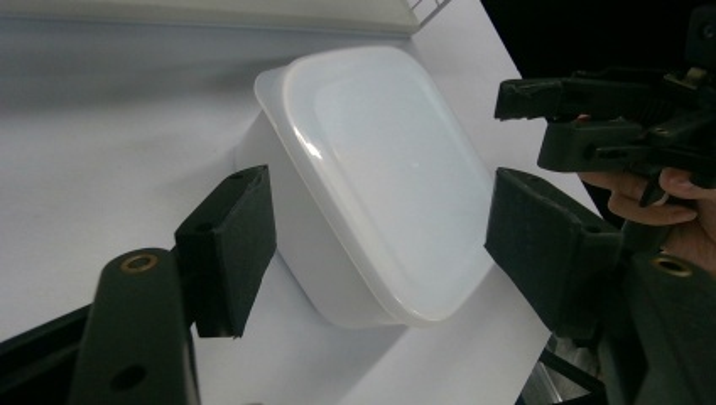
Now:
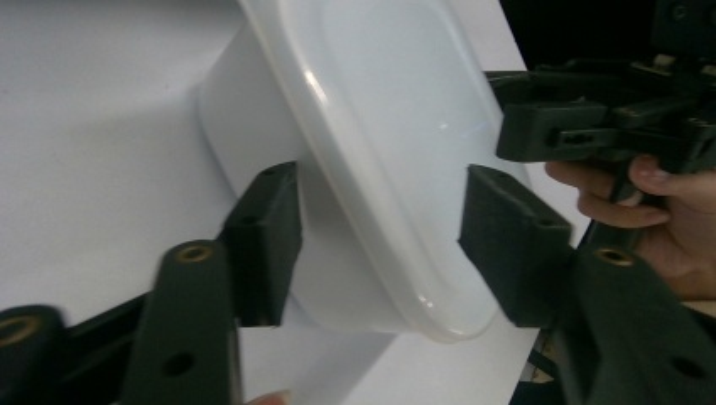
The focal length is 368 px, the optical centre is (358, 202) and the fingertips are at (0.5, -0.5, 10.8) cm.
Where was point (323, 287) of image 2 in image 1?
[331, 292]
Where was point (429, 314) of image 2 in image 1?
[402, 306]
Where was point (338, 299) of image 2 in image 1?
[343, 299]
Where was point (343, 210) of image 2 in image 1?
[332, 230]
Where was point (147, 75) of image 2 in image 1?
[201, 144]
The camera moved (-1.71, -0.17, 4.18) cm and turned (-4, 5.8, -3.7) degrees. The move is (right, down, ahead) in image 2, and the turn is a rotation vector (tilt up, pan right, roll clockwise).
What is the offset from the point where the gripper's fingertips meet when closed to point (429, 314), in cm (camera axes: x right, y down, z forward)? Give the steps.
Same point in image 1: (402, 306)
Lens distortion: small
With the camera's turn undone = (402, 306) rotated by (4, -5.8, 3.7) degrees = (358, 280)
Shift in x = 358 - 429 = -71 px
Pixels from centre = 358 - 358 = 0 px
Depth = (focal length * move right - pixels from centre * move ahead) / shift = (368 * (-1.71) - 0 * 4.18) / (-71) = (-629.28 - 0) / (-71) = -629.28 / (-71) = 8.9 cm
Right of the camera = (x - centre x) * depth / focal length = (429 - 358) * 8.9 / 368 = 1.7 cm
Down from the camera = (y - centre y) * depth / focal length = (314 - 202) * 8.9 / 368 = 2.7 cm
From the fingertips = (right, down, depth) - fingertips = (1.7, 2.7, 8.9) - (0.5, -0.5, 10.8) = (1.2, 3.2, -1.9) cm
Between the fingers? no
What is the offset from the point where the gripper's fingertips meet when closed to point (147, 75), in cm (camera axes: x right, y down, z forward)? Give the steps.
Same point in image 1: (201, 144)
Lens distortion: small
With the camera's turn undone = (201, 144) rotated by (4, -5.8, 3.7) degrees = (157, 102)
Shift in y = 102 - 75 = 27 px
Pixels from centre = 102 - 202 = -100 px
Depth = (focal length * move down - pixels from centre * move ahead) / shift = (368 * (-0.17) - (-100) * 4.18) / 27 = (-62.56 - (-418)) / 27 = 355.44 / 27 = 13.2 cm
Right of the camera = (x - centre x) * depth / focal length = (147 - 358) * 13.2 / 368 = -7.6 cm
Down from the camera = (y - centre y) * depth / focal length = (75 - 202) * 13.2 / 368 = -4.6 cm
From the fingertips = (right, down, depth) - fingertips = (-7.6, -4.6, 13.2) - (0.5, -0.5, 10.8) = (-8.1, -4.1, 2.4) cm
Between the fingers? no
